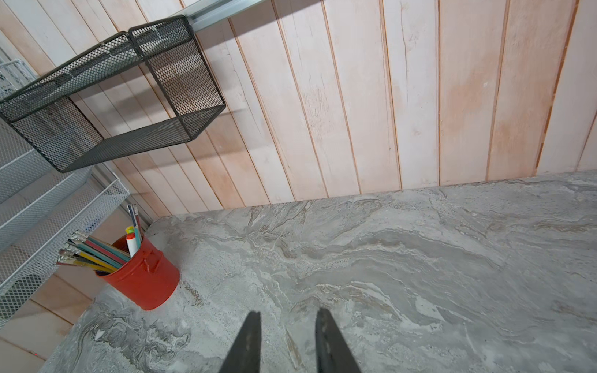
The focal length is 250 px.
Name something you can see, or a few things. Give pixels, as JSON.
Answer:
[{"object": "black mesh basket", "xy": [105, 93]}]

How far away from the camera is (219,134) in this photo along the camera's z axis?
51.7 centimetres

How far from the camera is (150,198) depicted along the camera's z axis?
2.283 feet

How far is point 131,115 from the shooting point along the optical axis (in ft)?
1.743

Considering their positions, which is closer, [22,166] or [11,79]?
[22,166]

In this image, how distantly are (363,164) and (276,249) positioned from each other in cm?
23.4

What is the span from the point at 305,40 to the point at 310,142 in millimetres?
169

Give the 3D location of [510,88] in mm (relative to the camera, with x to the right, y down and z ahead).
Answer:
(307, -133, 365)

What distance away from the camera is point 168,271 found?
0.489m

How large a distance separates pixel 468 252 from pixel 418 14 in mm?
320

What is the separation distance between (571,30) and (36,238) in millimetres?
944

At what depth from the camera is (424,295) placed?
343 millimetres

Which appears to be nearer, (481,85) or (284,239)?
(481,85)

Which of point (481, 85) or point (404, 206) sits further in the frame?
point (404, 206)

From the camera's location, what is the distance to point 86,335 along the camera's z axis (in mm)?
481

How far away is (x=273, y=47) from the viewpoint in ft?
1.294

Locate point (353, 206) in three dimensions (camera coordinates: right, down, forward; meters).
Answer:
(0.110, 0.039, 0.508)

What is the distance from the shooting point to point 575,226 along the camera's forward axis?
348 mm
